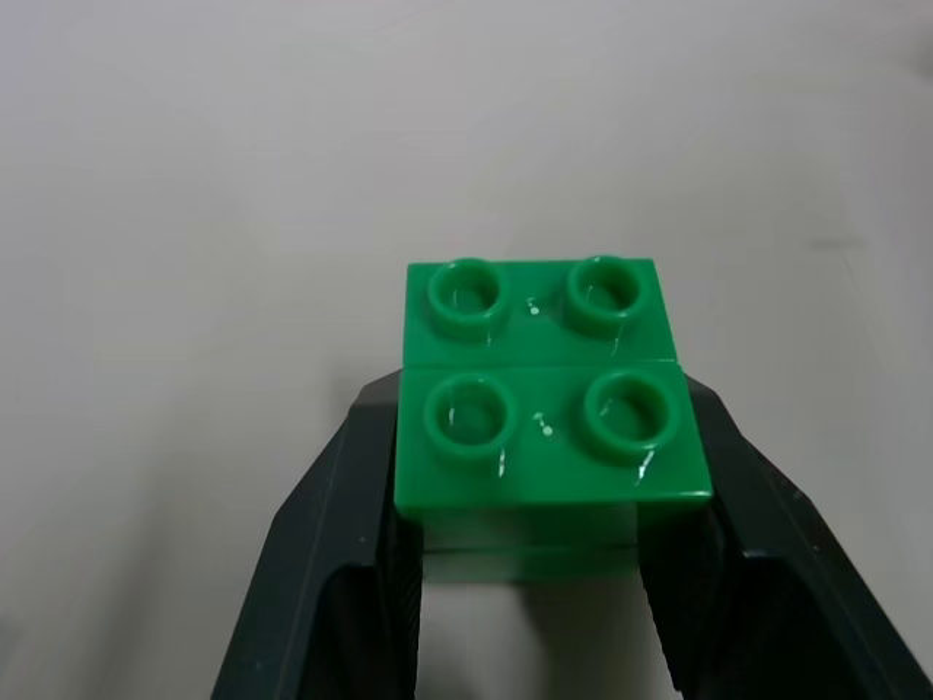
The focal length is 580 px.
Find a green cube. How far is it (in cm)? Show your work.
Location: (548, 433)
Edge pixels: (399, 407), (688, 397)
Apparent size = √((688 − 399)² + (407 − 397)²) = 289 px
Actual size ≈ 3.5 cm
Distance = focal length × actual size ÷ apparent size = 580 × 3.5 ÷ 289 = 7.0 cm
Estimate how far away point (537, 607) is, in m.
0.094
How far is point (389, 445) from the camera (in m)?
0.071
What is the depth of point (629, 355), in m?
0.073
